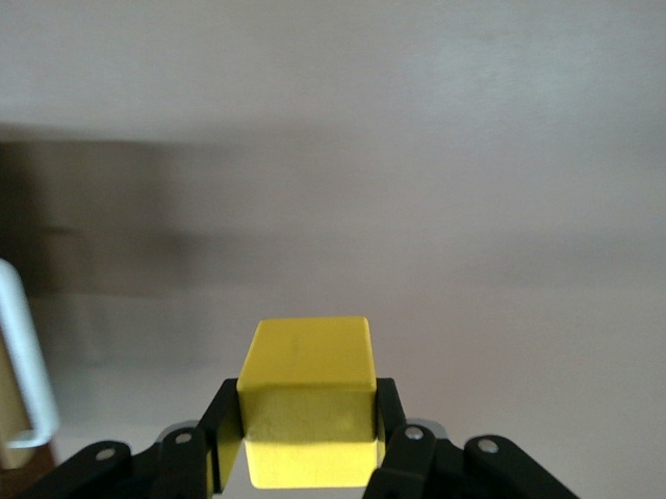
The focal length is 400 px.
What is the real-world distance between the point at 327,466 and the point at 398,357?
1.076 feet

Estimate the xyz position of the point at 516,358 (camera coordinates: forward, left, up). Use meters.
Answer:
(0.452, -0.204, -0.121)

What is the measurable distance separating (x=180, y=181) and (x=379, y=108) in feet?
0.674

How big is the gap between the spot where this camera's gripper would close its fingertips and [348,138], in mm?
271

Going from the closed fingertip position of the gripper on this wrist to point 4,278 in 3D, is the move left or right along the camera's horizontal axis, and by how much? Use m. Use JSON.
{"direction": "left", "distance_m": 0.225}

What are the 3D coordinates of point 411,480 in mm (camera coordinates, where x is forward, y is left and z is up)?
(88, -17, -51)

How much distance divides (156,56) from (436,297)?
1.175 ft

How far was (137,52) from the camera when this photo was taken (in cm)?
35.9

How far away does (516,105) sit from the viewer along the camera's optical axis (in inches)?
14.20

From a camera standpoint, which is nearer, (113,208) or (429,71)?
(429,71)

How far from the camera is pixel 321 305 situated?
44.0cm

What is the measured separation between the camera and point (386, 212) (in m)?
0.401

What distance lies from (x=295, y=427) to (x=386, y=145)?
296 millimetres

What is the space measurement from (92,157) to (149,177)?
58 mm

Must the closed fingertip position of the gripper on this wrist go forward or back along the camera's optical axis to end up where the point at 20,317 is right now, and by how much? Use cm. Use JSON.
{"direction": "forward", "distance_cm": 13.4}

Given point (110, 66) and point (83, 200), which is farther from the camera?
point (83, 200)

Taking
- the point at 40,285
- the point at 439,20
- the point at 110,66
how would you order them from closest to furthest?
1. the point at 439,20
2. the point at 110,66
3. the point at 40,285

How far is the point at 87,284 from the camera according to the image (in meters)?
0.444

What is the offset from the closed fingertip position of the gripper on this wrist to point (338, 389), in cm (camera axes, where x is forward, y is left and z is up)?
(-3.1, -1.2, 1.4)

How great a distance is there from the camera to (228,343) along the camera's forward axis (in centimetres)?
46.3

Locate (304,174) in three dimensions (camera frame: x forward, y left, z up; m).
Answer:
(0.391, 0.030, 0.075)

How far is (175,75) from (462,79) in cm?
25.9

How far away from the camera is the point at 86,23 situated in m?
0.353

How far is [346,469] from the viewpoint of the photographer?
0.142 m

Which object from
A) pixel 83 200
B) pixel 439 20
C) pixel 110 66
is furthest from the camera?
pixel 83 200

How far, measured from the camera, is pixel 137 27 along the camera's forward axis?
352 mm

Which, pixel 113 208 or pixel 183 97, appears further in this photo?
pixel 113 208
